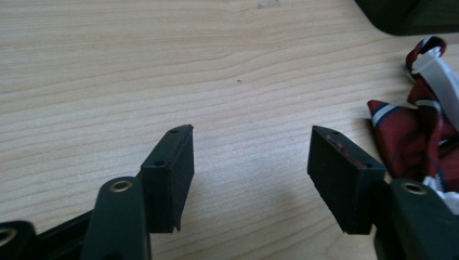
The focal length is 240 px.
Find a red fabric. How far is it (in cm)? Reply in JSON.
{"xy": [416, 133], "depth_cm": 12.8}
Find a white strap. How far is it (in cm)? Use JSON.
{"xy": [431, 67], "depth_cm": 13.7}
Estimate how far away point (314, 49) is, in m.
0.174
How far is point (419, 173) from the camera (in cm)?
12.0
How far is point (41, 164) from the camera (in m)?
0.114
